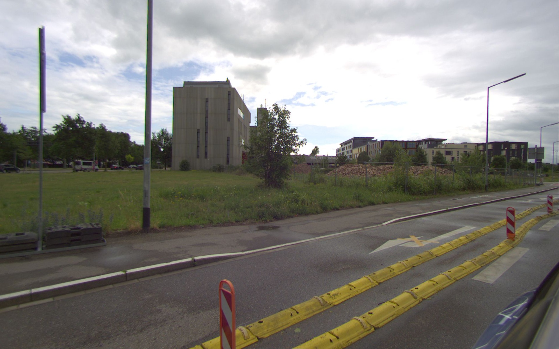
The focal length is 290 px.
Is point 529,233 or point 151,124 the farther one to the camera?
point 529,233

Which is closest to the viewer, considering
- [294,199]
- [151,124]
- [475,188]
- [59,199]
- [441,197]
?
[151,124]

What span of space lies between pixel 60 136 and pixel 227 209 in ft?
189

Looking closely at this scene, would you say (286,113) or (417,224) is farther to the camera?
(286,113)

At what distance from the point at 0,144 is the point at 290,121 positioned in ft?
257

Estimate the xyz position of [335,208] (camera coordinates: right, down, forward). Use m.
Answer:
(2.23, 1.35, 10.77)

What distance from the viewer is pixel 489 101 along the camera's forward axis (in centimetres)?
2351

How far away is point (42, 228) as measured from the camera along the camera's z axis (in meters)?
5.17

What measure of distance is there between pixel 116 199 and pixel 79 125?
52.3 m

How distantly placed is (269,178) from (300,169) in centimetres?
3264

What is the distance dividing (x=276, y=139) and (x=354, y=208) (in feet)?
27.6

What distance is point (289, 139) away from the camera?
17.4 meters

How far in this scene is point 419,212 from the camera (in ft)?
34.7

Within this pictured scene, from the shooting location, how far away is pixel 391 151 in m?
71.6

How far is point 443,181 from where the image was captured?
1859cm

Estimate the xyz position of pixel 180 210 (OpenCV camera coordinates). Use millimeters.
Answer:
(-2797, 1108, 8448)

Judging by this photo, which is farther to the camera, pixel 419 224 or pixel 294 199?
pixel 294 199

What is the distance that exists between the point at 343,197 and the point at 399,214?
3103mm

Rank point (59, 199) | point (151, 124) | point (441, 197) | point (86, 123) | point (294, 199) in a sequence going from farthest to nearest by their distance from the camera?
point (86, 123)
point (441, 197)
point (59, 199)
point (294, 199)
point (151, 124)

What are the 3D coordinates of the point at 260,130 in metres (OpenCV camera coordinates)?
(-0.97, -2.53, 18.68)

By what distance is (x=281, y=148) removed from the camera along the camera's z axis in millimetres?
17869

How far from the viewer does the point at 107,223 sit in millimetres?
6027

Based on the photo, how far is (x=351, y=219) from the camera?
351 inches
